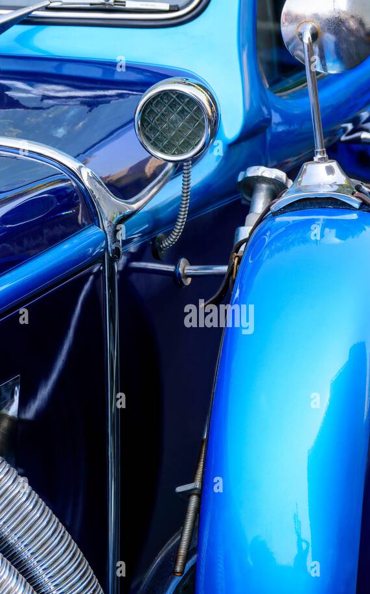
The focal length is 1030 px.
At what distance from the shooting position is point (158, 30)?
5.68 feet

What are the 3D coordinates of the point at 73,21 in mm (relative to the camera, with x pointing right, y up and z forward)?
(-184, 455, 1741)

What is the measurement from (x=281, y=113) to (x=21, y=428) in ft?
2.87

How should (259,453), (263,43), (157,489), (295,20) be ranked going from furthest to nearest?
(263,43) → (157,489) → (295,20) → (259,453)

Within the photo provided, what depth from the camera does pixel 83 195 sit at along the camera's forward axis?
1.27m

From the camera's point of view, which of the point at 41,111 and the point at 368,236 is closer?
the point at 368,236

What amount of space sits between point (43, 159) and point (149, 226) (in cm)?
21

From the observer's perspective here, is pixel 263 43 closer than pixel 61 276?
No

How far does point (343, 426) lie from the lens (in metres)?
1.12

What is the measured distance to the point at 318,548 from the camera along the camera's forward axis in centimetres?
108

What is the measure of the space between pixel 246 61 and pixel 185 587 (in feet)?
2.79

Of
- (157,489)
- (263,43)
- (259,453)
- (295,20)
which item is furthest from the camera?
(263,43)

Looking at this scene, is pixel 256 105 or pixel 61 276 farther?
pixel 256 105

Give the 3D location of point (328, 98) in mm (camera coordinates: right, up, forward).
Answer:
(294, 404, 2121)

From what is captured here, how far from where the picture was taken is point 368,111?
243cm

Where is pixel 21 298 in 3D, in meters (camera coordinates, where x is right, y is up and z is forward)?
(-0.18, 0.00, 1.14)

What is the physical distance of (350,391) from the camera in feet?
3.72

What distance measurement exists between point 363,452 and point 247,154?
27.3 inches

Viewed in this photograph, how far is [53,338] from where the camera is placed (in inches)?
48.8

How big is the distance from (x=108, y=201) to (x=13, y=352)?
10.0 inches

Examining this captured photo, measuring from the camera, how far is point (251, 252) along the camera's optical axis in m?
1.26

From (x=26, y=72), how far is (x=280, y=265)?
25.5 inches

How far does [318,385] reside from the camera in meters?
1.13
